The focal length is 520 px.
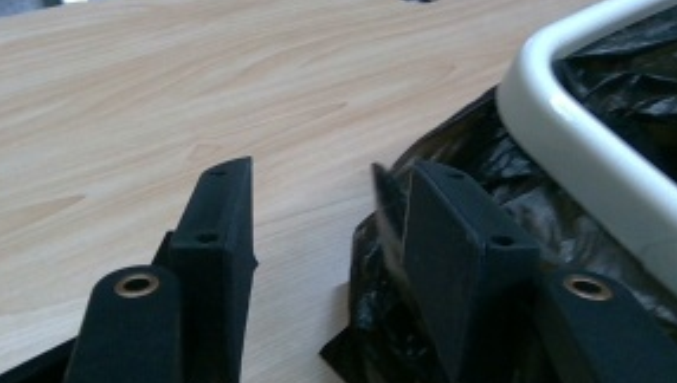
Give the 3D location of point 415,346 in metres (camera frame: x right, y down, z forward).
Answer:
(0.026, 0.054, 0.182)

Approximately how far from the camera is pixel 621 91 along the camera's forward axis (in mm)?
168

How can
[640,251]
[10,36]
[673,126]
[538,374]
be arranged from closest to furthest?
[538,374] → [640,251] → [673,126] → [10,36]

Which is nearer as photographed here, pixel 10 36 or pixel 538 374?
pixel 538 374

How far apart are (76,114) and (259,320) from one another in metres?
0.181

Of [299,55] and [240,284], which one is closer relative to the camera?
[240,284]

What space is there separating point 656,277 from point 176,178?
0.773 ft

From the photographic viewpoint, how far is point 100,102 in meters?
0.319

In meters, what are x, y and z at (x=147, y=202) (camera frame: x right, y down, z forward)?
(-0.106, 0.006, 0.276)

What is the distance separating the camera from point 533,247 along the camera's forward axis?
3.01 inches

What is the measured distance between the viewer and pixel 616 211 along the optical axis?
137 mm

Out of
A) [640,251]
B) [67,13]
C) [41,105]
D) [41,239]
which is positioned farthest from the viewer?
[67,13]

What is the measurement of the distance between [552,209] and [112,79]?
0.296 meters

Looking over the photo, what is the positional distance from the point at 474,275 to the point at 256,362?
175mm

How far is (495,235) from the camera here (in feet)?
0.260

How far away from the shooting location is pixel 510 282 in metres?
0.077

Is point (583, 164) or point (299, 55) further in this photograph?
point (299, 55)

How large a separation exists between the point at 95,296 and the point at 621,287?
0.071 metres

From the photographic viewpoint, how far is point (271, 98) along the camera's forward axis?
34.3 cm

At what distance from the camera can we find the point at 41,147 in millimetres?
289

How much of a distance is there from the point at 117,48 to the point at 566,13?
37.4 centimetres

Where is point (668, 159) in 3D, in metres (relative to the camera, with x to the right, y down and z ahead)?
(0.105, -0.010, 0.175)

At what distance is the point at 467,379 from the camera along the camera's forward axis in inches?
3.21
